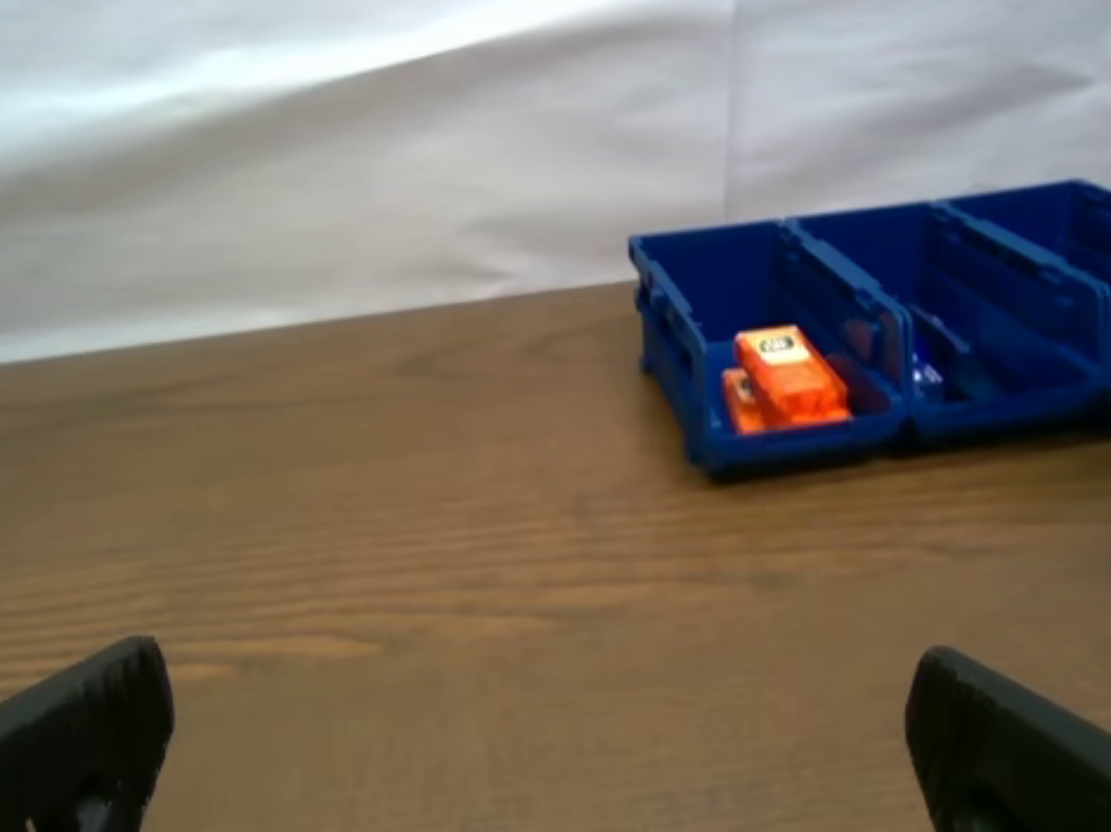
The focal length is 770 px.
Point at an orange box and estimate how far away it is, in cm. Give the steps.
Pixel: (800, 386)
Edge pixels: (749, 381), (831, 370)
Size in pixels = √((831 − 749)² + (381 − 370)²) = 83 px
Physical size ≈ 4.1 cm
Distance from the camera = focal length × physical size / size in pixels = 770 × 4.1 / 83 = 38.0 cm
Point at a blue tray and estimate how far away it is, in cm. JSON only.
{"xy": [1076, 303], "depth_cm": 37.0}
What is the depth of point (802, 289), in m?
0.445
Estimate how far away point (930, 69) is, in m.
0.554
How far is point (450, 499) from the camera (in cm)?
40.5
